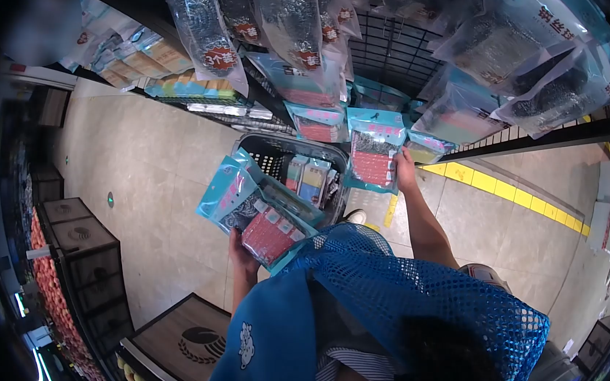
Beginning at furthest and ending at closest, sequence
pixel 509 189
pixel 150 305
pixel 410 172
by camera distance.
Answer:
pixel 150 305 > pixel 509 189 > pixel 410 172

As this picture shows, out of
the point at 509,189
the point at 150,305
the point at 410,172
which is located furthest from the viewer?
the point at 150,305

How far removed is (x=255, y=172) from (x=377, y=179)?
1.031 ft

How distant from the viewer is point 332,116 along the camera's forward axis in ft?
1.873

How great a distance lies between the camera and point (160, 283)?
5.522 ft

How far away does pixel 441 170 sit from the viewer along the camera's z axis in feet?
3.709

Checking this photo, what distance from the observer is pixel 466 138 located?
1.195 ft

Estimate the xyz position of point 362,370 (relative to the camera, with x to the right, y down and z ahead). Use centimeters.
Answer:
(4.3, 14.5, 13.1)

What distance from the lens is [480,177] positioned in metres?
1.069

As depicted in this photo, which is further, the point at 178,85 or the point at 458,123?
the point at 178,85

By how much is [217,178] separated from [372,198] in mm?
1007

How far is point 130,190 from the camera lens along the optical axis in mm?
1707

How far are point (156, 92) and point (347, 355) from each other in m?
0.782

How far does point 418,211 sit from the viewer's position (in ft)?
1.336

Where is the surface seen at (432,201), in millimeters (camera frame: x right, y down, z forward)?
(729, 64, 1136)

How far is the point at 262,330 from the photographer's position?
20.6 centimetres

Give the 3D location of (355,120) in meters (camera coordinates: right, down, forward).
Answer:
(0.129, -0.180, 0.545)

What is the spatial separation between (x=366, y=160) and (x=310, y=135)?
0.205 metres

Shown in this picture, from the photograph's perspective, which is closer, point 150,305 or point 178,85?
point 178,85

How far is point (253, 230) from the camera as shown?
1.328ft

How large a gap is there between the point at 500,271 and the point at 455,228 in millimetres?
584

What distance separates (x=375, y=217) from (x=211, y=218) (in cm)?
98.8
